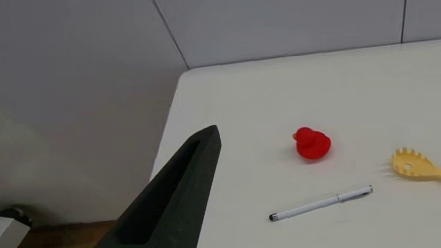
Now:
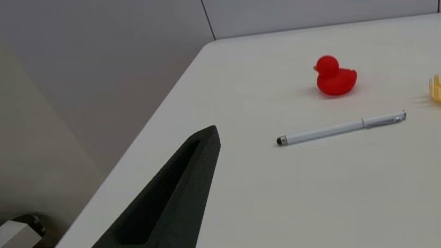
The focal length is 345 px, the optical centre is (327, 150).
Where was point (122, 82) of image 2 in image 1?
[97, 106]
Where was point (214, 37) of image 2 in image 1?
[187, 65]
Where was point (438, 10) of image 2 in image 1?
[401, 39]
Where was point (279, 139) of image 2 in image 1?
[271, 216]
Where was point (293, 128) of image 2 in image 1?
[280, 199]
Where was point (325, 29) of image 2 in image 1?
[296, 59]
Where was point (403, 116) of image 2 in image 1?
[370, 190]
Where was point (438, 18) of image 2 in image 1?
[399, 52]
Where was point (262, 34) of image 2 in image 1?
[235, 64]
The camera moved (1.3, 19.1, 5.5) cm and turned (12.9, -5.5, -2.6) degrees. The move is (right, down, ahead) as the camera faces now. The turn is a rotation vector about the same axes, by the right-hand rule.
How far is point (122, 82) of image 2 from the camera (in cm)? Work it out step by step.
In image 1: (97, 106)
Lens distortion: small
Without the rotation = (97, 106) rotated by (-12.9, 5.5, 2.6) degrees = (144, 175)
Disparity in y = 175 − 82 = 93 px
Pixels from centre = 175 − 150 = 25 px
Depth = (focal length × move down − pixels from centre × move ahead) / disparity = (345 × 19.1 − 25 × 5.5) / 93 = (6589.5 − 137.5) / 93 = 6452 / 93 = 69.4 cm
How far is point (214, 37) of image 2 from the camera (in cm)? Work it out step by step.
In image 1: (187, 65)
Lens distortion: small
Without the rotation = (187, 65) rotated by (-12.9, 5.5, 2.6) degrees = (230, 141)
Disparity in y = 141 − 37 = 104 px
Pixels from centre = 141 − 150 = -9 px
Depth = (focal length × move down − pixels from centre × move ahead) / disparity = (345 × 19.1 − (-9) × 5.5) / 104 = (6589.5 − (-49.5)) / 104 = 6639 / 104 = 63.8 cm
